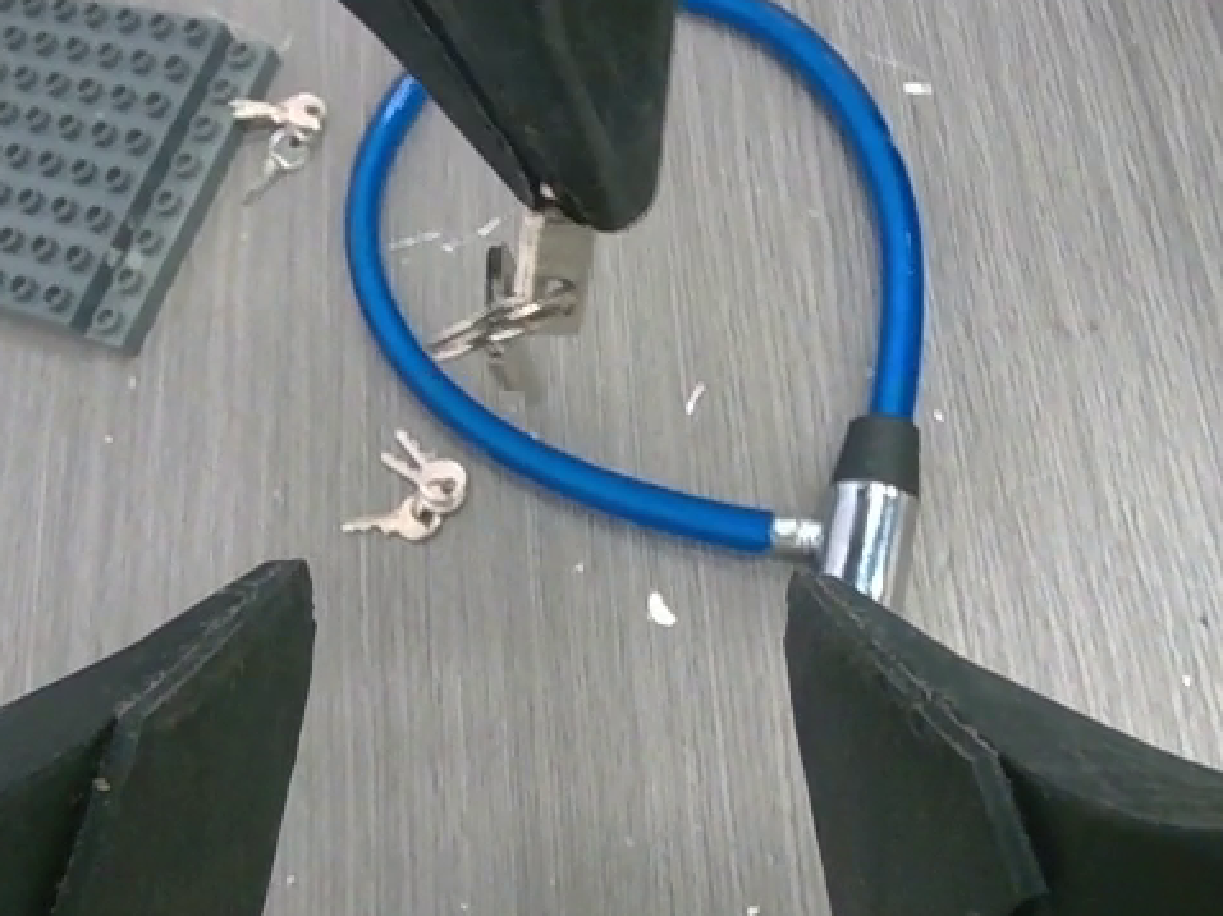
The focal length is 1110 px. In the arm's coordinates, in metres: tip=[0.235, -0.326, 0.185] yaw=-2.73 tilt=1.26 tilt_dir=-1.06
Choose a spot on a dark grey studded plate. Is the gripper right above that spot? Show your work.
Dark grey studded plate: at (26, 203)
Going straight down, the gripper lands at: (722, 741)
Error right in the image ≈ -0.236 m
Error up in the image ≈ 0.191 m
Image right, in the arm's axes = (cos(yaw), sin(yaw)) = (cos(-2.73), sin(-2.73)) = (-0.916, -0.400)
Image up, in the arm's axes = (-sin(yaw), cos(yaw)) = (0.400, -0.916)
Move = error right × image right + error up × image up = -0.236 × (-0.916, -0.400) + 0.191 × (0.400, -0.916) = (0.293, -0.081) m
Goal = tip + move = (0.235, -0.326) + (0.293, -0.081) = (0.528, -0.407) m
Length of the move = √(0.293² + (-0.081)²) = 0.304 m
Lined up (within 0.02 m)? 0.304 ≥ 0.02, so no
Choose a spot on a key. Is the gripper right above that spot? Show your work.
Key: at (410, 523)
Going straight down, the gripper lands at: (722, 741)
Error right in the image ≈ -0.093 m
Error up in the image ≈ 0.069 m
Image right, in the arm's axes = (cos(yaw), sin(yaw)) = (cos(-2.73), sin(-2.73)) = (-0.916, -0.400)
Image up, in the arm's axes = (-sin(yaw), cos(yaw)) = (0.400, -0.916)
Move = error right × image right + error up × image up = -0.093 × (-0.916, -0.400) + 0.069 × (0.400, -0.916) = (0.113, -0.026) m
Goal = tip + move = (0.235, -0.326) + (0.113, -0.026) = (0.348, -0.352) m
Length of the move = √(0.113² + (-0.026)²) = 0.116 m
Lined up (within 0.02 m)? 0.116 ≥ 0.02, so no
